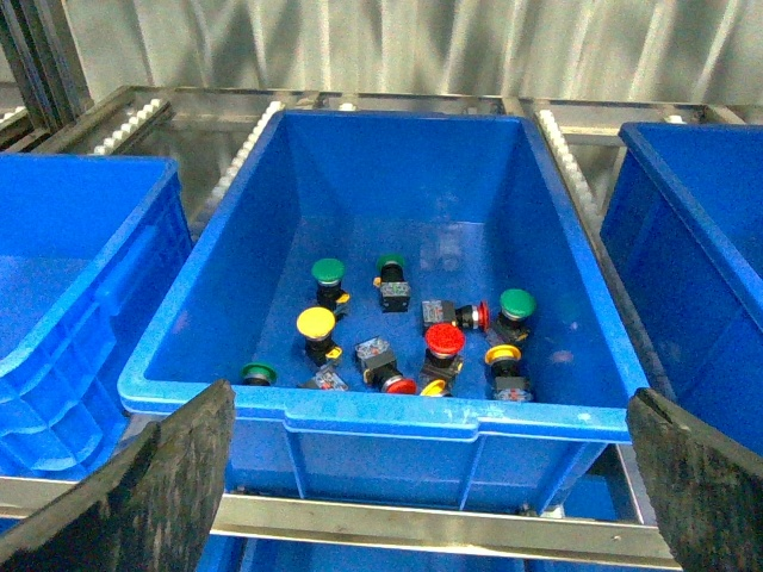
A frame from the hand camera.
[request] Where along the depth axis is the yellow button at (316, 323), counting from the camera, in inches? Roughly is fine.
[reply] 20 inches
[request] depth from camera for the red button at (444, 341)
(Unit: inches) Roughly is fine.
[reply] 19 inches
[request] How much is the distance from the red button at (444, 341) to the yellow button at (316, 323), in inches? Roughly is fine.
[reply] 5 inches
